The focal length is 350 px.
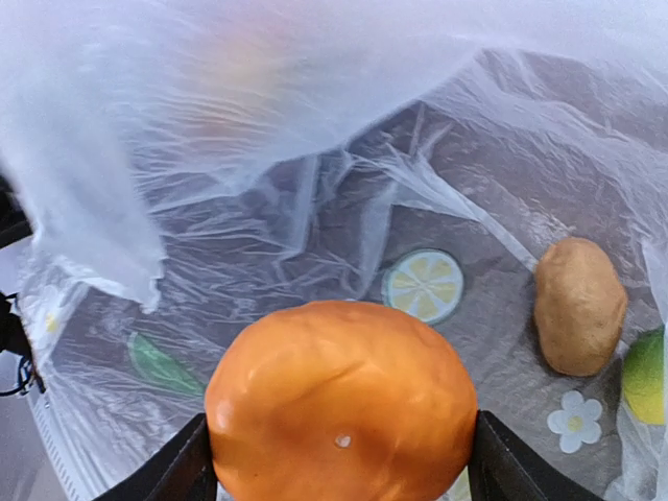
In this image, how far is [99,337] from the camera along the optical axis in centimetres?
37.0

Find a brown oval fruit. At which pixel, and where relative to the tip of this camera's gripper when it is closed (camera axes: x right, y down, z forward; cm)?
(579, 303), offset (14.0, -2.2, 8.2)

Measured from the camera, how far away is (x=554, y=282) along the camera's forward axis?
198 mm

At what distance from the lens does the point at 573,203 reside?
0.25 m

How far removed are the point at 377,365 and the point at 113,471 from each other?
38.4 centimetres

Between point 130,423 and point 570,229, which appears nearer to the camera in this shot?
point 570,229

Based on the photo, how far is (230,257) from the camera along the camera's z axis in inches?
13.65

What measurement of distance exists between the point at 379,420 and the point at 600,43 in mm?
521

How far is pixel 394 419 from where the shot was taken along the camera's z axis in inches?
3.17

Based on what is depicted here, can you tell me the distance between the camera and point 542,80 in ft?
1.06

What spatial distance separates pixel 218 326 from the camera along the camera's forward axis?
315 millimetres

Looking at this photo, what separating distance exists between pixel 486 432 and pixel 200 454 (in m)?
0.07

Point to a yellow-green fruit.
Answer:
[649,376]

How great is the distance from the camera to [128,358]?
33.7 cm

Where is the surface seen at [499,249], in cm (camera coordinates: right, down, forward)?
(12.4, 0.1, 25.6)

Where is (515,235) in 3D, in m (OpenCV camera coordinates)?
(0.139, -0.010, 0.256)

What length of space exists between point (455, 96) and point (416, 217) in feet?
0.53

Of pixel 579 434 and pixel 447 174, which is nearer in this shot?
pixel 579 434

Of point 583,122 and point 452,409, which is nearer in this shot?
point 452,409
